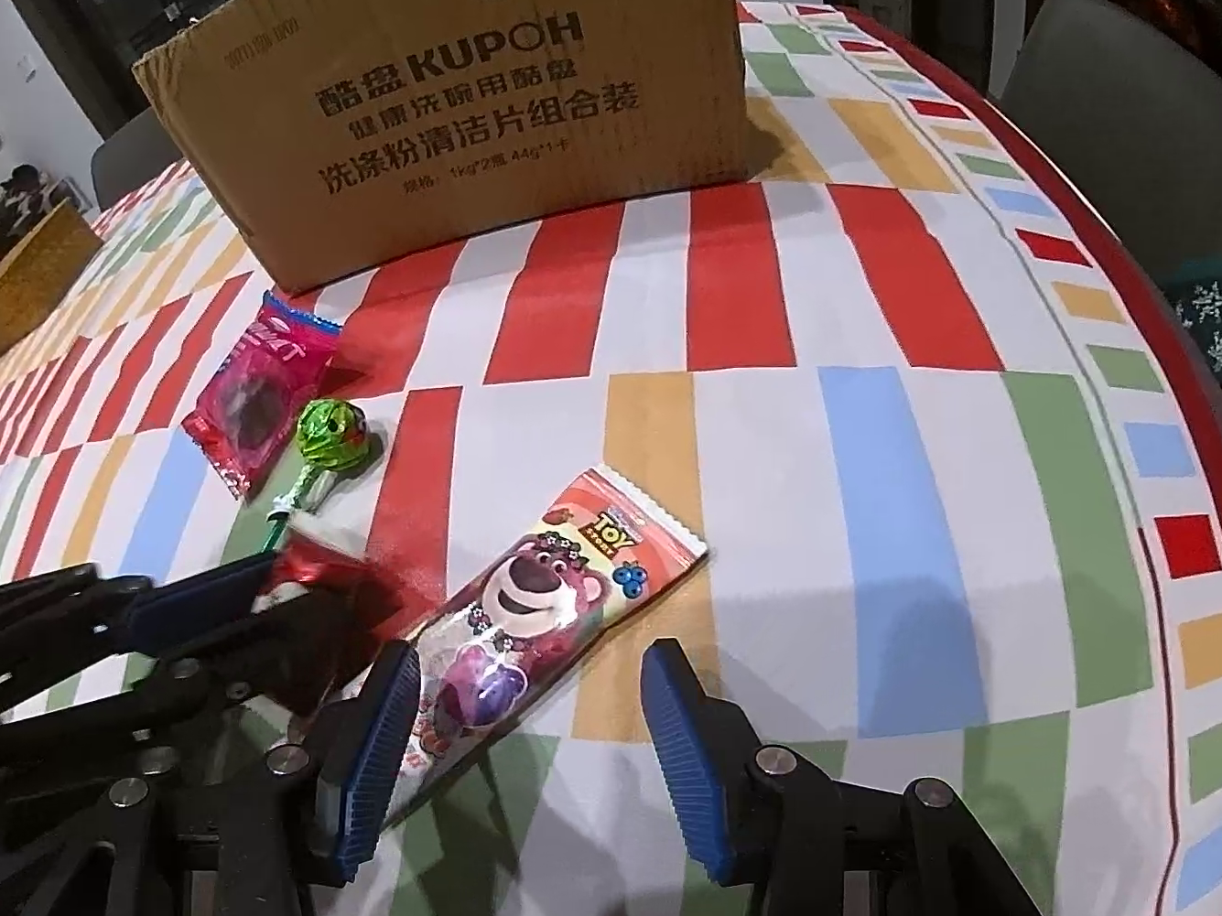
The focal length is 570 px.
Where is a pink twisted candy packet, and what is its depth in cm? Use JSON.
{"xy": [605, 549], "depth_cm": 13.9}
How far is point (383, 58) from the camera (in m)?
0.155
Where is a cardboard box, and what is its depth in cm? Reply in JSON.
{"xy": [513, 53], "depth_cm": 15.8}
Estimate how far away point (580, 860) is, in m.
0.112
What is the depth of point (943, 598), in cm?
11.5
